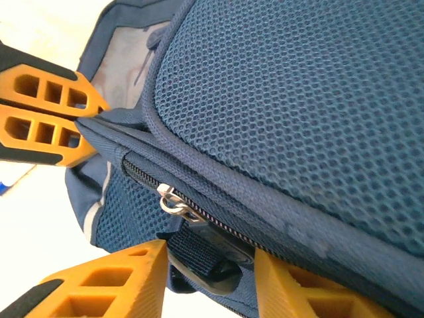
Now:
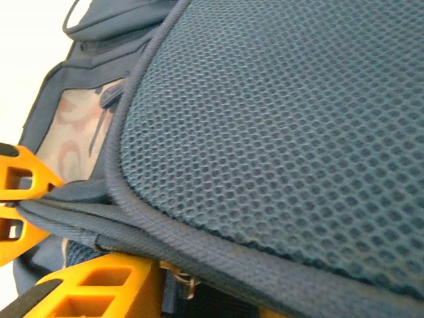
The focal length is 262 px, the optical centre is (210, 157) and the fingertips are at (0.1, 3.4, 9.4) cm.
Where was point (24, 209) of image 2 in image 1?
[80, 123]
